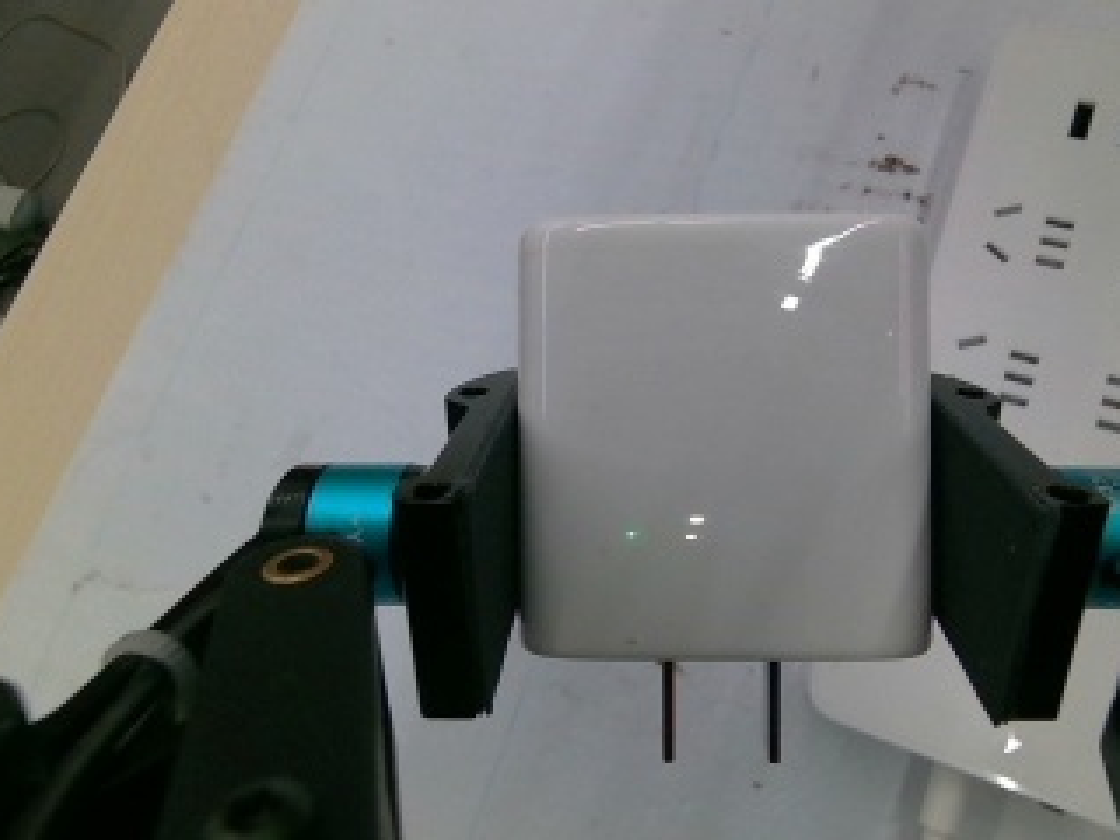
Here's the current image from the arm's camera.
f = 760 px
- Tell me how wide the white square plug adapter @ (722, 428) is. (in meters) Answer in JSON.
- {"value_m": 0.047}
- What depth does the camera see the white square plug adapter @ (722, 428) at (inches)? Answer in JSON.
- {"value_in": 3.5}
